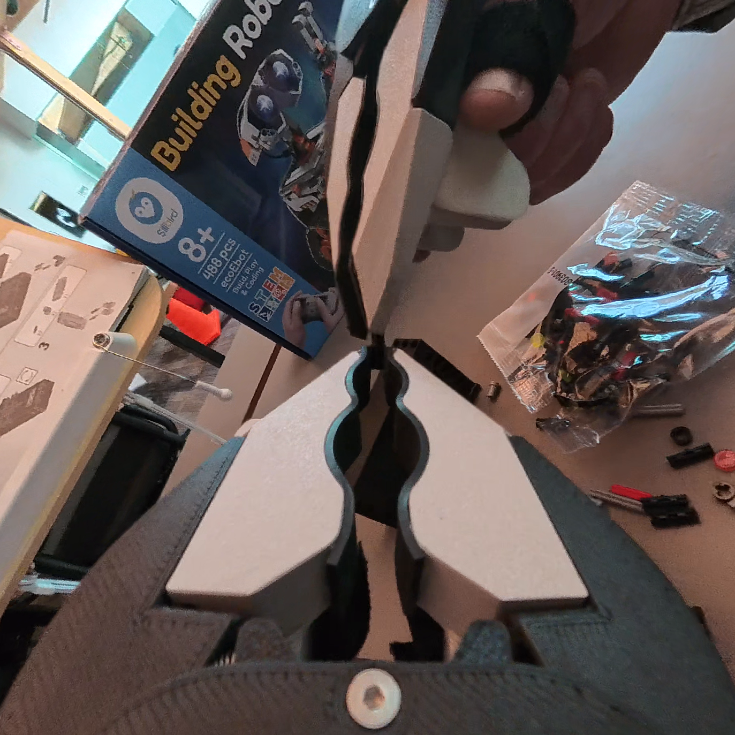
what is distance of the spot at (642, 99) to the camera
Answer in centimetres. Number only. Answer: 29.9
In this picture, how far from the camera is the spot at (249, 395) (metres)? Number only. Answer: 0.536
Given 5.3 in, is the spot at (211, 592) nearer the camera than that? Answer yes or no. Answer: Yes
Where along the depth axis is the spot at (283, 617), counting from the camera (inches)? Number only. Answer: 2.5
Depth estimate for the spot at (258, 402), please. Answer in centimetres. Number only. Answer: 50.6
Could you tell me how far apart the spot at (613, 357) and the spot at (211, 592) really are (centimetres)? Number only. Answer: 19.8
